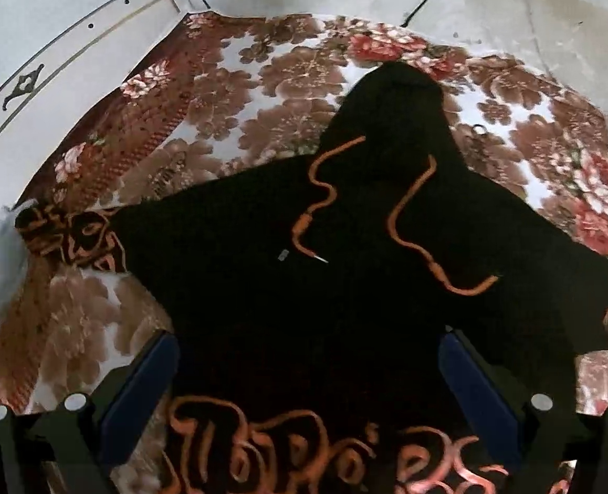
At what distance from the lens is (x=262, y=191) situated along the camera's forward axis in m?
0.53

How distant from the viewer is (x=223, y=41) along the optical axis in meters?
0.77

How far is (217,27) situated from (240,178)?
0.62m

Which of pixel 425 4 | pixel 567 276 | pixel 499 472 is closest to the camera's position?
pixel 499 472

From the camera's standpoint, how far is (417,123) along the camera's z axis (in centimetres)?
56.6

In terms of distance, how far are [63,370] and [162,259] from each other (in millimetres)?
266

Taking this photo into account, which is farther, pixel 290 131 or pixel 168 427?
pixel 290 131

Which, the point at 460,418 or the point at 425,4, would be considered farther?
the point at 425,4

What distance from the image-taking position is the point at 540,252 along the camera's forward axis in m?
0.45

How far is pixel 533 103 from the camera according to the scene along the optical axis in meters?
0.60

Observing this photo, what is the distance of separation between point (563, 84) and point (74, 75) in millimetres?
1333

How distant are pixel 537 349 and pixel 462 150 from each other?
16.21 inches

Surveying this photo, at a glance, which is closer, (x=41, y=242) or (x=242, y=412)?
(x=242, y=412)

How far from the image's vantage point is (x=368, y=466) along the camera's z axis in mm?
325

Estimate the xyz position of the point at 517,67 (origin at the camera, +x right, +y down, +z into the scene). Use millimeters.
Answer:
(563, -475, 616)

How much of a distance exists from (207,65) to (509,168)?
77.3 cm

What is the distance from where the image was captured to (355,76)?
680mm

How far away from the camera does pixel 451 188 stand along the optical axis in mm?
509

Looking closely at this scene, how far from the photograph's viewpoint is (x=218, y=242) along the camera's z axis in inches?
19.46

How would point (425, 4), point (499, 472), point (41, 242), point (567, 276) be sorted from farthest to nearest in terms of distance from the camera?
point (425, 4)
point (41, 242)
point (567, 276)
point (499, 472)

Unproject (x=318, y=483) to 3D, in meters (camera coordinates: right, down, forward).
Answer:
(0.016, 0.290, 0.318)

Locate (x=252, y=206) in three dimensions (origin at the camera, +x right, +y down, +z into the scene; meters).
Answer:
(-0.084, -0.067, 0.520)

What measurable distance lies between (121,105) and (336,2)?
65.5cm
